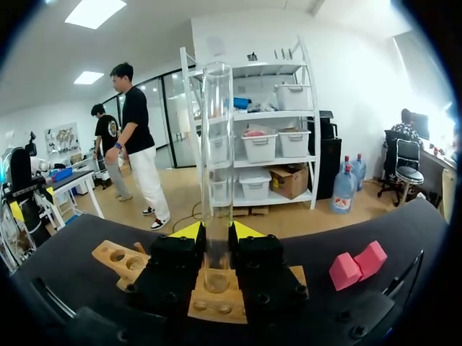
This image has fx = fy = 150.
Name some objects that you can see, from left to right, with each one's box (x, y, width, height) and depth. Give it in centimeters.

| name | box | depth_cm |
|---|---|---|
| white metal shelving unit | [180, 37, 141, 172] | 134.2 |
| white plastic storage bin | [209, 136, 20, 28] | 8.8 |
| white plastic storage bin | [211, 175, 26, 28] | 8.9 |
| white plastic storage bin | [239, 168, 32, 32] | 139.7 |
| white plastic storage bin | [241, 133, 37, 30] | 122.2 |
| cardboard box | [269, 164, 40, 35] | 132.0 |
| white plastic storage bin | [276, 84, 38, 27] | 110.0 |
| white plastic storage bin | [278, 130, 32, 28] | 119.8 |
| blue water jug | [331, 164, 26, 49] | 110.5 |

